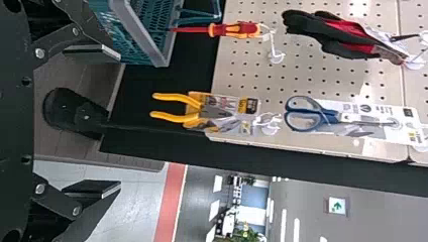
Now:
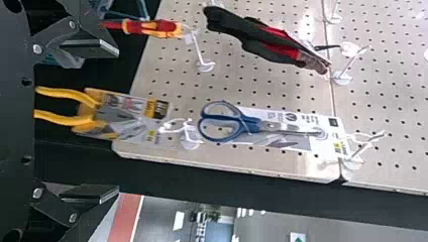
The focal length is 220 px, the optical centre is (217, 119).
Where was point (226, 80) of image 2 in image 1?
[296, 70]
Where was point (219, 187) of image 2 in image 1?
[293, 164]
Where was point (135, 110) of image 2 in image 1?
[230, 107]
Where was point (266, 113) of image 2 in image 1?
[342, 105]
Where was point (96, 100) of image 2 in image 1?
[198, 101]
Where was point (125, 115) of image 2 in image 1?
[224, 112]
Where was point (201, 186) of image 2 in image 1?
[277, 163]
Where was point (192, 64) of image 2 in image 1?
[263, 56]
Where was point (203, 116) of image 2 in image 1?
[288, 110]
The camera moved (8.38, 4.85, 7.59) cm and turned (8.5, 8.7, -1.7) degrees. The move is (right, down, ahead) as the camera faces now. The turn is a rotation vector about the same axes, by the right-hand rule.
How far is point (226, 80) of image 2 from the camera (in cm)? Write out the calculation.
Same point in image 1: (296, 70)
Lens distortion: small
With the camera's turn undone = (296, 70) rotated by (-8.5, -8.7, 1.7) degrees = (260, 106)
Parallax in x = 260 - 226 = 34 px
Pixels from centre = 260 - 217 = 43 px
Depth = (focal length × move right - pixels from centre × move ahead) / parallax = (220 × 8.38 - 43 × 7.59) / 34 = (1843.6 - 326.37) / 34 = 1517.23 / 34 = 44.6 cm
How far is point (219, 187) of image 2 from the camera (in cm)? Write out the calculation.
Same point in image 1: (293, 164)
Lens distortion: small
With the camera's turn undone = (293, 164) rotated by (-8.5, -8.7, 1.7) degrees = (258, 199)
Parallax in x = 258 - 219 = 39 px
Pixels from centre = 258 - 217 = 41 px
Depth = (focal length × move right - pixels from centre × move ahead) / parallax = (220 × 8.38 - 41 × 7.59) / 39 = (1843.6 - 311.19) / 39 = 1532.41 / 39 = 39.3 cm
